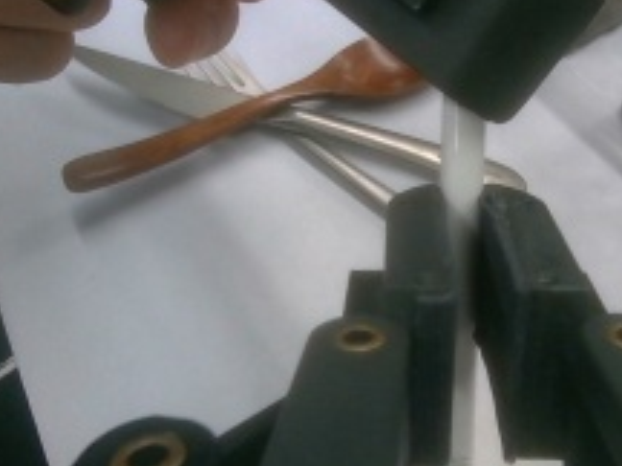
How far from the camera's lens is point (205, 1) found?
159 millimetres

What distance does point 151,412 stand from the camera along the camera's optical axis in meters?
0.233

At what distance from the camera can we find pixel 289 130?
284 millimetres

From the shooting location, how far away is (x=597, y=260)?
0.752 ft

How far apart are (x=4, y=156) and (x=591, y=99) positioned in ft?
0.893

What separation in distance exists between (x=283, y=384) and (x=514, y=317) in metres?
0.167

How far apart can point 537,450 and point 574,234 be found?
18.1cm

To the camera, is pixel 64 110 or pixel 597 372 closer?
pixel 597 372

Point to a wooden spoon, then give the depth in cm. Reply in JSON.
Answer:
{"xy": [228, 119], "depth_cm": 27.9}

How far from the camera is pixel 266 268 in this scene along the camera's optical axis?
0.254m

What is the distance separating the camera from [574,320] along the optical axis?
0.225 feet

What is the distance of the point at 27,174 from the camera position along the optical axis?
30.2 centimetres

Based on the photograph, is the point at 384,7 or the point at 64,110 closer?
the point at 384,7

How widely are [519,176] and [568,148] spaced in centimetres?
3.0

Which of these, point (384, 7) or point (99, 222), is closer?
point (384, 7)

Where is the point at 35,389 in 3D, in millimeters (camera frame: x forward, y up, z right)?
(247, -56, -98)

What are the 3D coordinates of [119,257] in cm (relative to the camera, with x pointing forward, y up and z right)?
(27.0, -0.9, -7.6)

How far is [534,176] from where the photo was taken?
25.4cm
